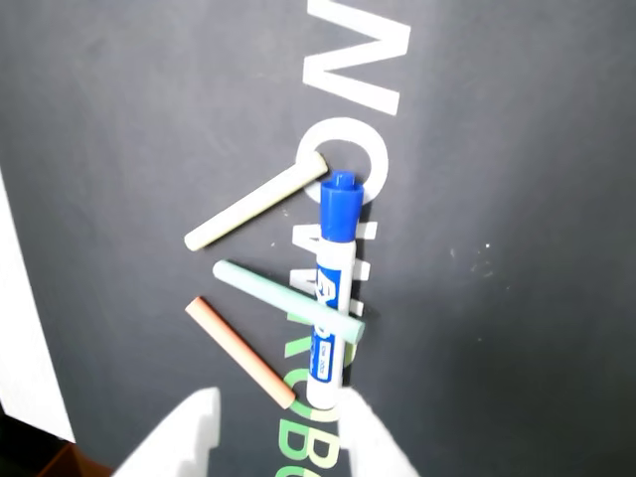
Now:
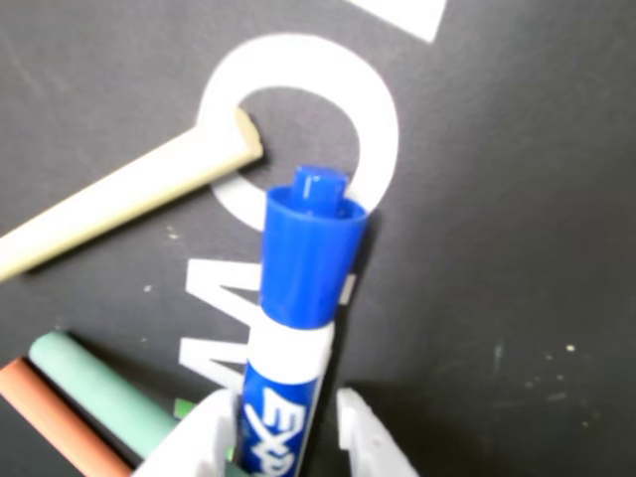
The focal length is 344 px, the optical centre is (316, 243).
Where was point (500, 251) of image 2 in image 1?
[442, 201]
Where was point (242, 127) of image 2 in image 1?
[317, 159]
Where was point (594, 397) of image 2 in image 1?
[509, 272]
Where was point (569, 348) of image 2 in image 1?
[487, 245]
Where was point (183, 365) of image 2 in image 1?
[291, 285]
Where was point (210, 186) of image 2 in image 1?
[303, 188]
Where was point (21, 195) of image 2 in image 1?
[209, 203]
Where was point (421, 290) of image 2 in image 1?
[409, 225]
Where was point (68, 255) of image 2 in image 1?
[231, 232]
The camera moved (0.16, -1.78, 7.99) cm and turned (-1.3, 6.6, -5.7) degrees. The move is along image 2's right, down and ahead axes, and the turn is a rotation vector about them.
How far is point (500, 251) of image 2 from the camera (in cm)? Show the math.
Same point in image 1: (442, 201)
Lens distortion: small
Without the rotation = (442, 201) rotated by (1.3, -6.6, 5.7) degrees = (403, 205)
Parallax in x = 403 - 500 = -97 px
Pixels from centre = 403 - 316 = 87 px
Depth = (focal length × move right - pixels from centre × move ahead) / parallax = (344 × 0.16 - 87 × 7.99) / (-97) = (55.04 - 695.13) / (-97) = -640.09 / (-97) = 6.6 cm
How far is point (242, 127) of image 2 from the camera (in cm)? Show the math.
Same point in image 1: (317, 159)
Lens distortion: small
Without the rotation = (317, 159) rotated by (1.3, -6.6, 5.7) degrees = (286, 149)
Parallax in x = 286 - 242 = 44 px
Pixels from centre = 286 - 316 = -30 px
Depth = (focal length × move right - pixels from centre × move ahead) / parallax = (344 × 0.16 - (-30) × 7.99) / 44 = (55.04 - (-239.7)) / 44 = 294.74 / 44 = 6.7 cm
